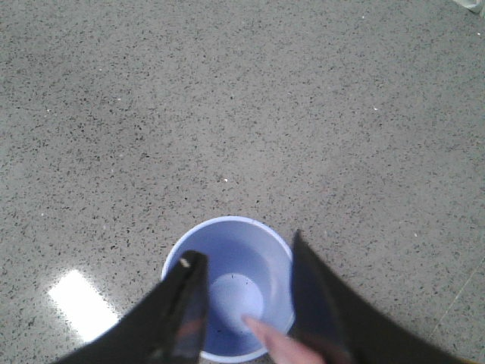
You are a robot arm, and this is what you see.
Fingertips to the matte light-blue cup: how far? Tell me briefly.
Answer:
Around 16.1 cm to the matte light-blue cup.
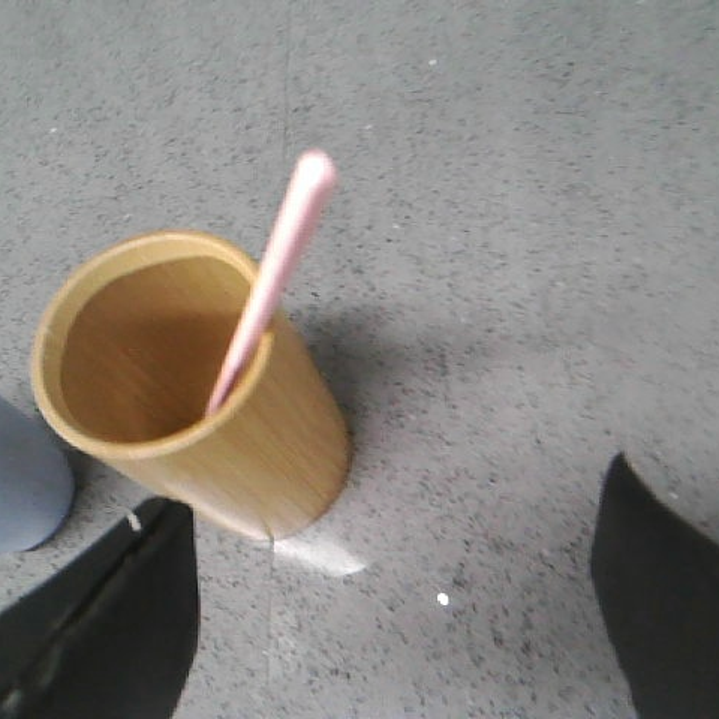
Fingertips to the cup seen at 135,330: how far? Tell me briefly.
Answer:
Around 19.7 cm to the cup seen at 135,330.
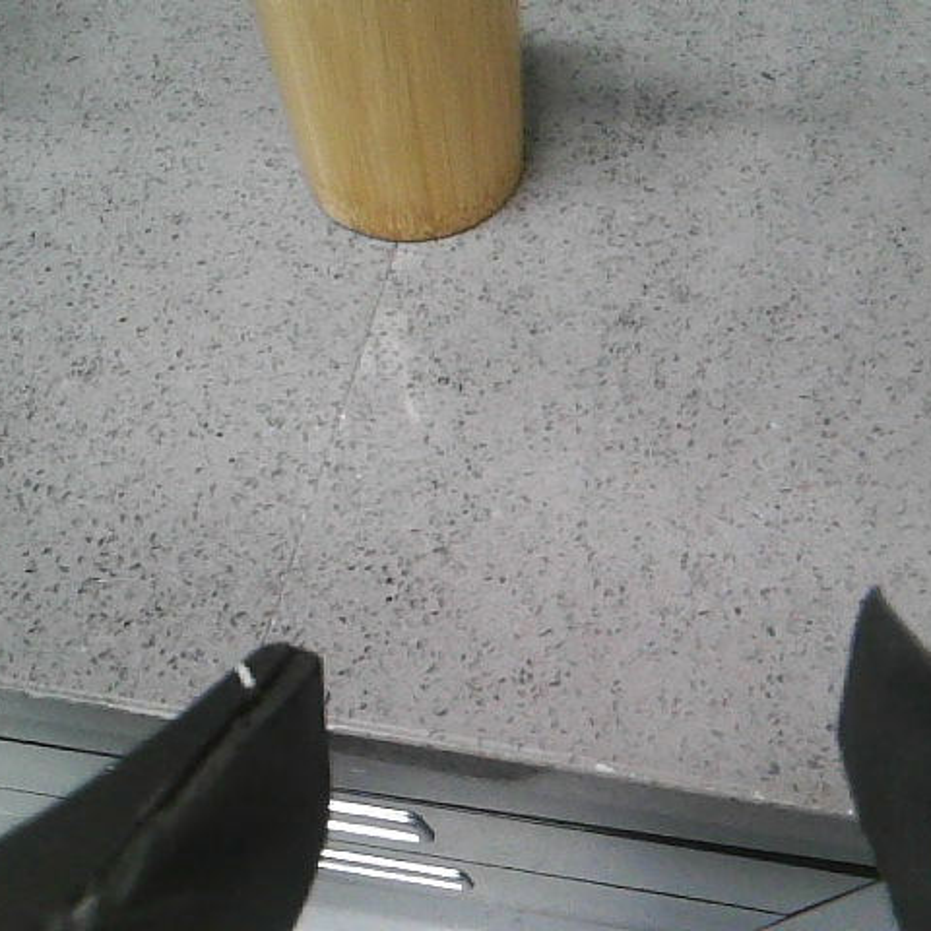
Fingertips to the bamboo cylinder: how far? Tell me briefly.
Answer:
Around 21.9 cm to the bamboo cylinder.
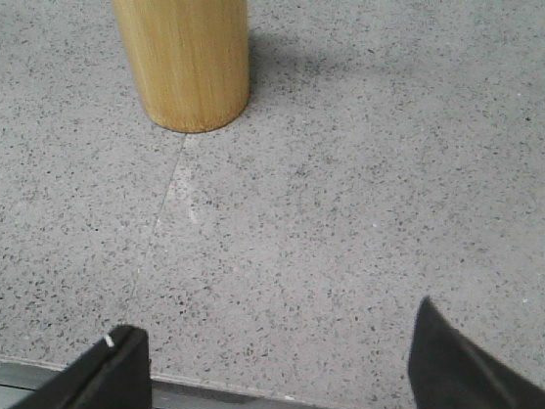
Fingertips to the yellow-brown bamboo cylinder: how far? Tell me briefly.
Answer:
Around 21.5 cm to the yellow-brown bamboo cylinder.
